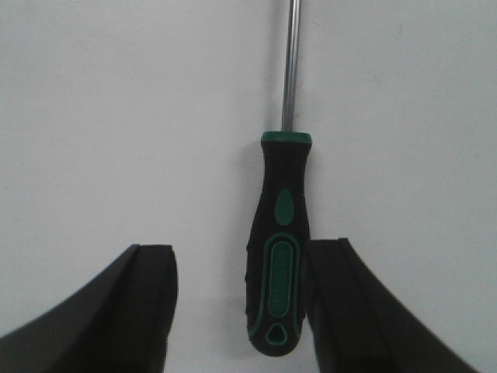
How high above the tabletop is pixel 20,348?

Approx. 5.9 inches.

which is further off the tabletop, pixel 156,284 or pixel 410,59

Pixel 156,284.

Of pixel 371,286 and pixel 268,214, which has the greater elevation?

Pixel 371,286.

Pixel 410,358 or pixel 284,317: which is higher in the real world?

Pixel 410,358.

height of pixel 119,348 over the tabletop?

Approx. 5.6 inches.

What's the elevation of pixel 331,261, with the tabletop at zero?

Approx. 4.6 inches.

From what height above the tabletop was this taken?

Approx. 8.3 inches.

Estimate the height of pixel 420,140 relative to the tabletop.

Approx. 0.0 inches.

